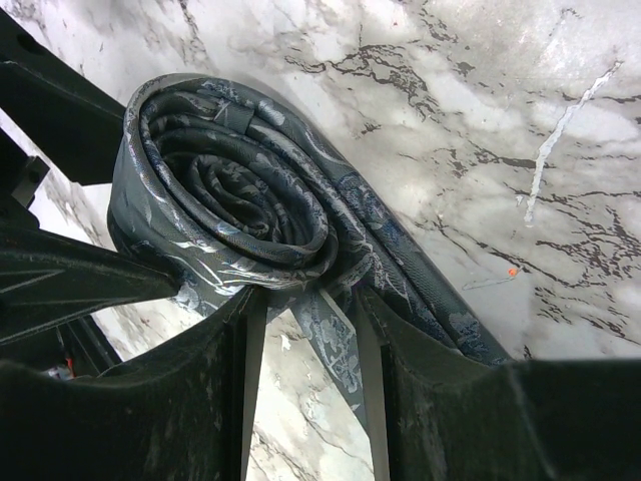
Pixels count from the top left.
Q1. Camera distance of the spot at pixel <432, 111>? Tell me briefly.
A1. 12.3 cm, roughly.

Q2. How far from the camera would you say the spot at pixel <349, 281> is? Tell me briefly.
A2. Somewhere near 14.7 cm.

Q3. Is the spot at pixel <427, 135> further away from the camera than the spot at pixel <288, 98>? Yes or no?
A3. No

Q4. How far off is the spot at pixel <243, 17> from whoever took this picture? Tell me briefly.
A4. Looks like 16.4 cm.

